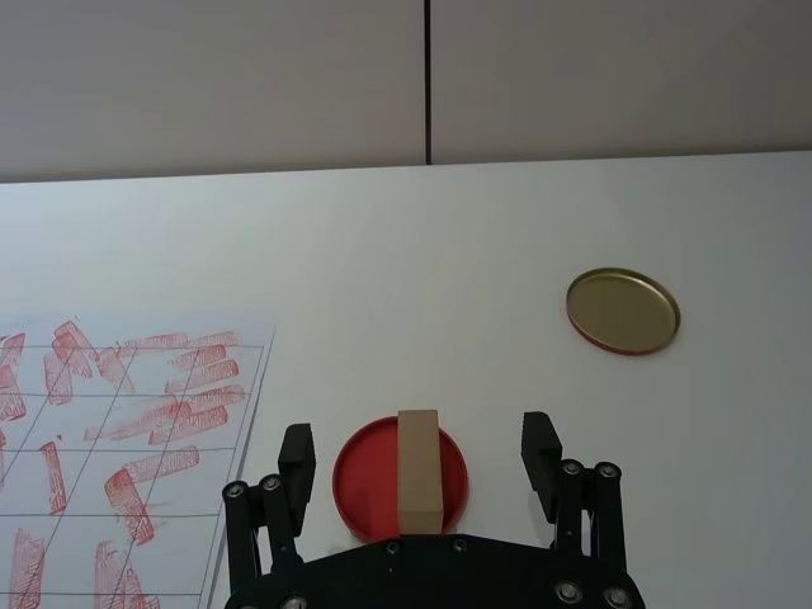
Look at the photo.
Test: the gold disc width greater than 60 mm?
Answer: yes
Tell me the distance from the camera to the gold disc.
Answer: about 380 mm
